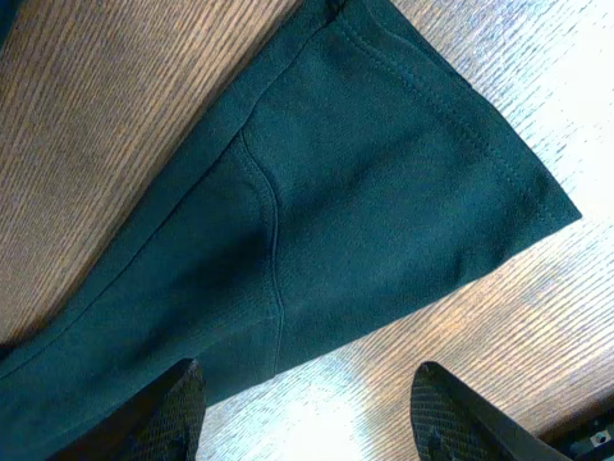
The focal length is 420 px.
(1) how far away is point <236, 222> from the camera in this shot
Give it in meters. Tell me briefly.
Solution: Point <236, 222> has a depth from the camera of 0.184 meters.
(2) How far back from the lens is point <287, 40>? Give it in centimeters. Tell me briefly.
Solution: Point <287, 40> sits 14.8 centimeters from the camera.
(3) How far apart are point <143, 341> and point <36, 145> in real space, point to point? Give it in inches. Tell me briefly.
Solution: The distance separating point <143, 341> and point <36, 145> is roughly 4.2 inches.
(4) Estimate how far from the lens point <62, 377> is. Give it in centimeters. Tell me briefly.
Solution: The estimated depth of point <62, 377> from the camera is 23.6 centimeters.
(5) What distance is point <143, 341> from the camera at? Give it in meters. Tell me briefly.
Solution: Looking through the camera, point <143, 341> is about 0.218 meters away.
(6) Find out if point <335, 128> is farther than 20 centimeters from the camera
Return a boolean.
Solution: false
